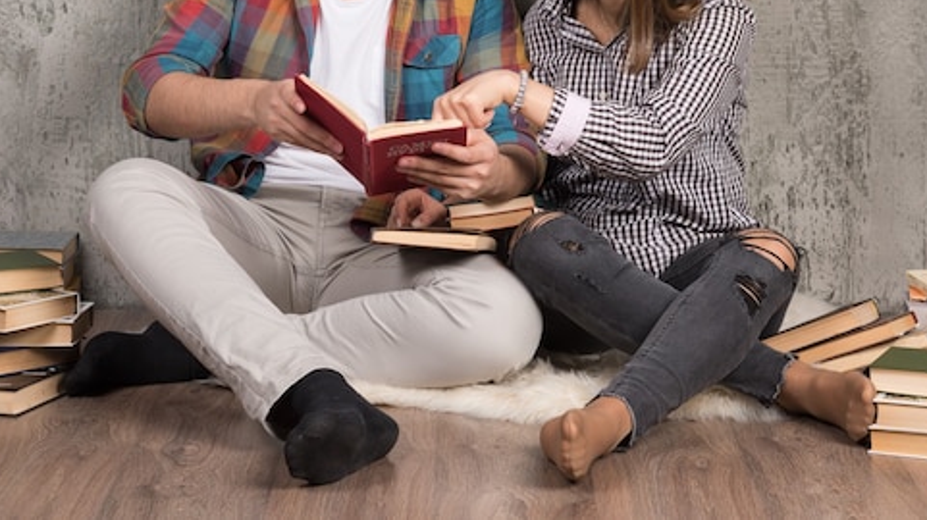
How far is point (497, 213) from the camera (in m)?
2.723
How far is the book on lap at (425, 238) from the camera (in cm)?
264.5
